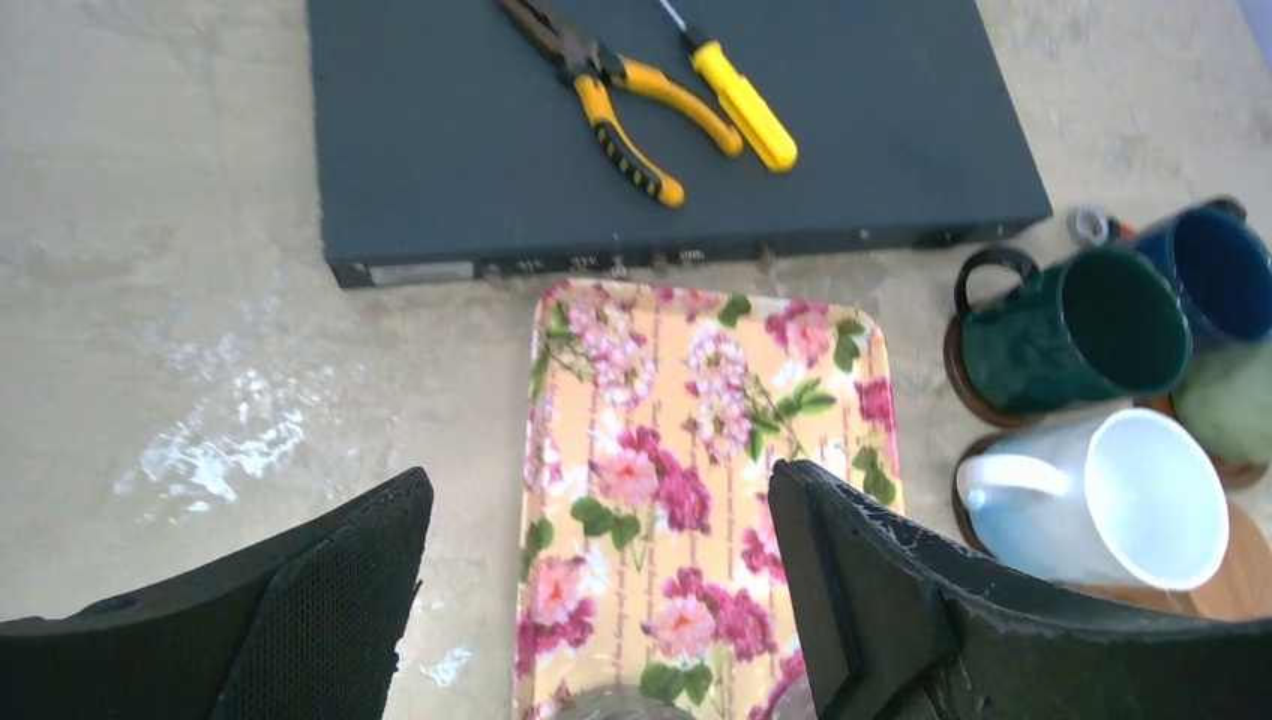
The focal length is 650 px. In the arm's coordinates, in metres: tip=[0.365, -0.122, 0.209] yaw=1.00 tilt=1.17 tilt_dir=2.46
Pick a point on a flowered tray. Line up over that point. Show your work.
Flowered tray: at (695, 383)
Where the gripper would land: (536, 533)
Offset right in the image ≈ 0.086 m
Offset up in the image ≈ 0.085 m
Image right, in the arm's axes = (cos(yaw), sin(yaw)) = (cos(1.00), sin(1.00)) = (0.540, 0.841)
Image up, in the arm's axes = (-sin(yaw), cos(yaw)) = (-0.841, 0.540)
Move = offset right * image right + offset up * image up = 0.086 * (0.540, 0.841) + 0.085 * (-0.841, 0.540) = (-0.025, 0.118) m
New position = tip + move = (0.365, -0.122) + (-0.025, 0.118) = (0.340, -0.004) m
Length of the move = sqrt((-0.025)^2 + 0.118^2) = 0.121 m
Lined up to begin with (within 0.02 m)? 0.121 >= 0.02, so no
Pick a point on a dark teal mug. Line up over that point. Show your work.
Dark teal mug: at (1110, 321)
Where the gripper would land: (536, 533)
Offset right in the image ≈ 0.333 m
Offset up in the image ≈ 0.125 m
Image right, in the arm's axes = (cos(yaw), sin(yaw)) = (cos(1.00), sin(1.00)) = (0.540, 0.841)
Image up, in the arm's axes = (-sin(yaw), cos(yaw)) = (-0.841, 0.540)
Move = offset right * image right + offset up * image up = 0.333 * (0.540, 0.841) + 0.125 * (-0.841, 0.540) = (0.075, 0.348) m
New position = tip + move = (0.365, -0.122) + (0.075, 0.348) = (0.440, 0.226) m
Length of the move = sqrt(0.075^2 + 0.348^2) = 0.356 m
Lined up to begin with (within 0.02 m)? 0.356 >= 0.02, so no
